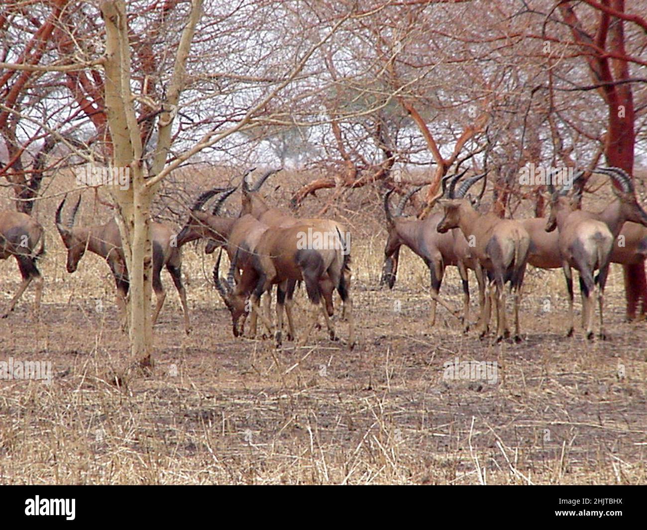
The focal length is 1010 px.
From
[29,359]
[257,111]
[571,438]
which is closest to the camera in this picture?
[571,438]

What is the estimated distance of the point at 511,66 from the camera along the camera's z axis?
11.8 m

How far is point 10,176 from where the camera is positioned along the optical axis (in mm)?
11023

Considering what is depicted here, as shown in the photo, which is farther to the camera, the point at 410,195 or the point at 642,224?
the point at 410,195

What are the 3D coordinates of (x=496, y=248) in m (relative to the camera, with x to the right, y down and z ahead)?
(1.90, -0.19, 11.04)

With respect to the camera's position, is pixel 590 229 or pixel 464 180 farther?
pixel 464 180

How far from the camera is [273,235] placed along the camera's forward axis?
10.9 m

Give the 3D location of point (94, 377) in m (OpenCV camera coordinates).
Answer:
(-1.76, 0.86, 7.72)

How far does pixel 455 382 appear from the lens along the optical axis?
27.0ft

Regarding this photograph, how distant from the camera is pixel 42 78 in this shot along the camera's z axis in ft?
39.6

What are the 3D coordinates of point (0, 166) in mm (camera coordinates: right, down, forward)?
(-3275, -993, 10195)

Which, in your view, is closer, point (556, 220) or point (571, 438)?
point (571, 438)

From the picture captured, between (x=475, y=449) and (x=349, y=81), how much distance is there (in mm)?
3040

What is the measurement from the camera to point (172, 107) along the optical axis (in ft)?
25.1

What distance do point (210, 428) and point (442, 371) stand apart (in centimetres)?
299

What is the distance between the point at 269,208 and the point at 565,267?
12.2ft

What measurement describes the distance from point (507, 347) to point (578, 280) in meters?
7.42

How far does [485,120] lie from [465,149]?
7.48 feet

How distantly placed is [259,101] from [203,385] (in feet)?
8.55

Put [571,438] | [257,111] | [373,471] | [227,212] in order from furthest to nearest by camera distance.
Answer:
[227,212] → [257,111] → [571,438] → [373,471]

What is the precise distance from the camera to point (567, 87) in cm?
1324

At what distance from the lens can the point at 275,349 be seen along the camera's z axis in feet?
32.9

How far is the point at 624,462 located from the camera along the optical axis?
224 inches
